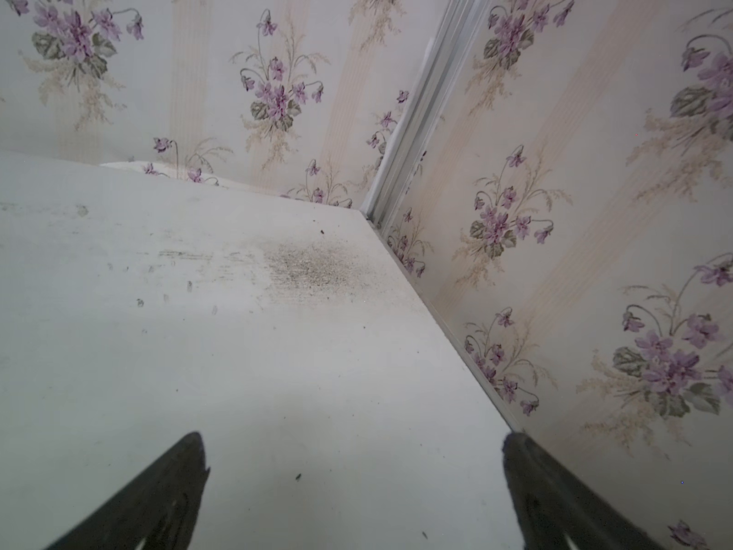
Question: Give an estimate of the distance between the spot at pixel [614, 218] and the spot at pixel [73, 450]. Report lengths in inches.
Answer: 17.5

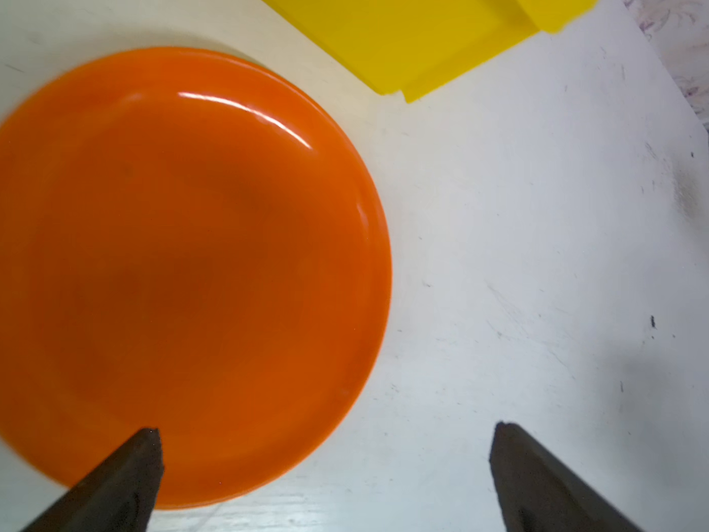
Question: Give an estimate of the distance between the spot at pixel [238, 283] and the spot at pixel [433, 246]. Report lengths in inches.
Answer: 4.8

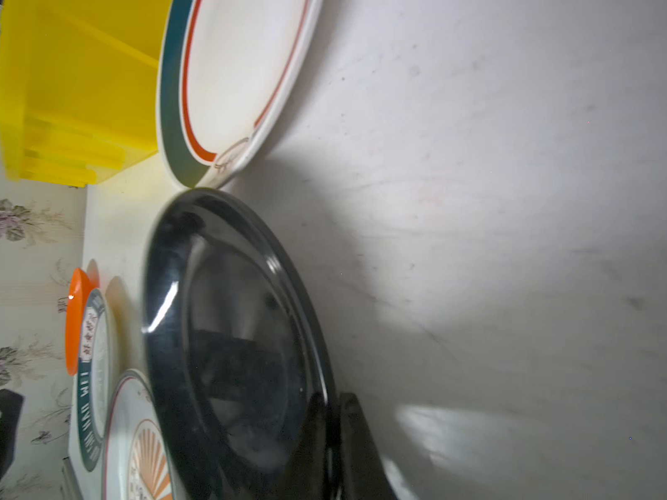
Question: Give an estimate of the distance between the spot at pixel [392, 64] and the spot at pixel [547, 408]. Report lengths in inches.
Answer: 4.0

